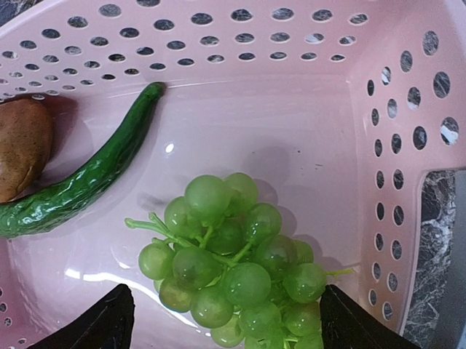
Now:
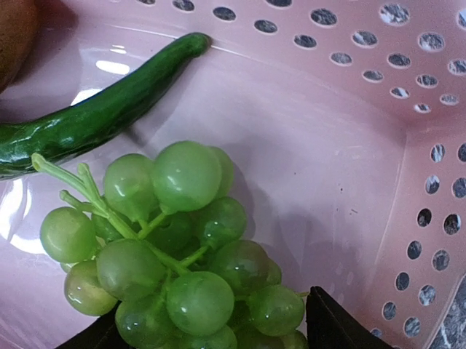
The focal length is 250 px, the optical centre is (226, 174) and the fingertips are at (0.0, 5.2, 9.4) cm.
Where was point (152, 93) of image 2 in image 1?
[135, 134]
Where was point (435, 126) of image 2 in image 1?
[362, 65]
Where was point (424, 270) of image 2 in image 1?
[391, 193]
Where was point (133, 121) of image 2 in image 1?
[131, 156]
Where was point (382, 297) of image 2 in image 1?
[372, 231]
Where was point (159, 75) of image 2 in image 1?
[136, 121]
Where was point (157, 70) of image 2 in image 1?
[133, 118]
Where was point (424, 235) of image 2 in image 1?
[382, 163]
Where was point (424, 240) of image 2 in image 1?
[383, 168]
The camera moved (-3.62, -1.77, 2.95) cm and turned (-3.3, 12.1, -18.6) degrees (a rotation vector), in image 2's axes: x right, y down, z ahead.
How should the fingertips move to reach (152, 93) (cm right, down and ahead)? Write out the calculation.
In image 1: (135, 134)
Lens distortion: small
Without the rotation = (135, 134) rotated by (3.3, -12.1, 18.6) degrees = (91, 75)
Parallax in x = 91 − 152 = -61 px
Pixels from centre = 91 − 226 = -135 px
Depth = (focal length × move right − pixels from centre × move ahead) / parallax = (250 × (-3.62) − (-135) × 2.95) / (-61) = (-905 − (-398.25)) / (-61) = -506.75 / (-61) = 8.3 cm
Right of the camera ≈ -2.6 cm
Down from the camera ≈ -2.9 cm
From the fingertips = (right, down, depth) − fingertips = (-2.6, -2.9, 8.3) − (0.0, 5.2, 9.4) = (-2.6, -8.1, -1.1) cm
Is that point where the fingertips would close? no
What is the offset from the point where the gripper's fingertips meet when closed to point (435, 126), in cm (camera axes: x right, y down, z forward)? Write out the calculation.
In image 1: (362, 65)
Lens distortion: too large to triangulate
Depth ≈ 8.3 cm
Right of the camera ≈ 9.4 cm
Down from the camera ≈ -2.2 cm
From the fingertips = (right, down, depth) − fingertips = (9.4, -2.2, 8.3) − (0.0, 5.2, 9.4) = (9.4, -7.4, -1.1) cm
Is that point where the fingertips would close? no
